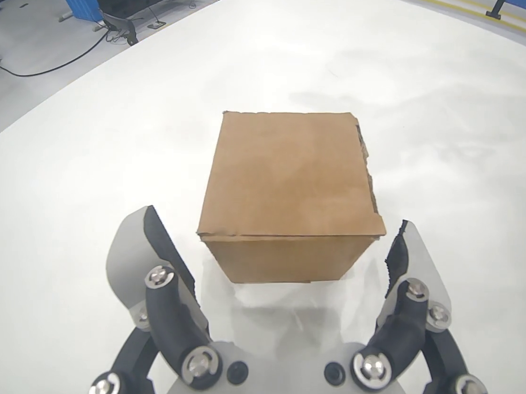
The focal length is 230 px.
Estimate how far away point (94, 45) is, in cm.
161.3
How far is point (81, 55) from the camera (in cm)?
155.5
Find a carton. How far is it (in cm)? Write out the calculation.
Position in the image: (288, 183)
Opposite edges: (204, 197), (374, 199)
Size in the image = √((374 − 204)² + (199 − 197)²) = 170 px
True size ≈ 7.8 cm
Distance = focal length × true size / size in the image = 230 × 7.8 / 170 = 10.6 cm
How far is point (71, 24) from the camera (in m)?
1.89
